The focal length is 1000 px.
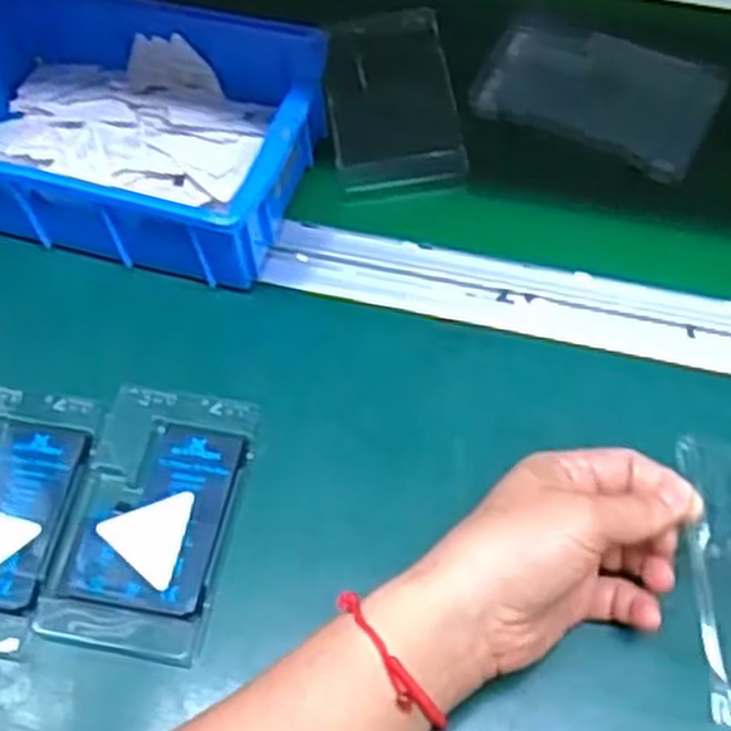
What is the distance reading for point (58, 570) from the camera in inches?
18.24

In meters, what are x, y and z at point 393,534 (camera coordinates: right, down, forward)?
(0.013, 0.080, 0.462)

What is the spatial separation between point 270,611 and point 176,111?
0.872 ft

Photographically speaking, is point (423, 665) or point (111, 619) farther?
point (111, 619)

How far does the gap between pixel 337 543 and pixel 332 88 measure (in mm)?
271

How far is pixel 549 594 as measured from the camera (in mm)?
373

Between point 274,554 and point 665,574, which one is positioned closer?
point 665,574

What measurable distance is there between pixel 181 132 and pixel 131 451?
0.575ft

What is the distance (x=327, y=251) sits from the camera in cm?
54.7

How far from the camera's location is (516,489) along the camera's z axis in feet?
1.265

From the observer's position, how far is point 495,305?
0.522 m

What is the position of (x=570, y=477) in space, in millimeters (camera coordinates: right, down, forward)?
(85, 47, 408)

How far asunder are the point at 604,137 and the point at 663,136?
0.102 ft

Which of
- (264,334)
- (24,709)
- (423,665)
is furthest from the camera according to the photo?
(264,334)

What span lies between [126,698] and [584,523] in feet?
0.712

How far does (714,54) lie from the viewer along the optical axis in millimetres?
562

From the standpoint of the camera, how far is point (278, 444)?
0.485 m

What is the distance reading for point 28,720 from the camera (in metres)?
0.436

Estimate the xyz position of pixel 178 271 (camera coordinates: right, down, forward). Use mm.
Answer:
(-95, -46, 528)

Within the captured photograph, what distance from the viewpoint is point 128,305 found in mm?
524

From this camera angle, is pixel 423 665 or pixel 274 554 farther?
pixel 274 554

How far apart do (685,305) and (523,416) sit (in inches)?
4.23

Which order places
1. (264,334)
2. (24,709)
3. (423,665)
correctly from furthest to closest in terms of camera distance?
(264,334) → (24,709) → (423,665)
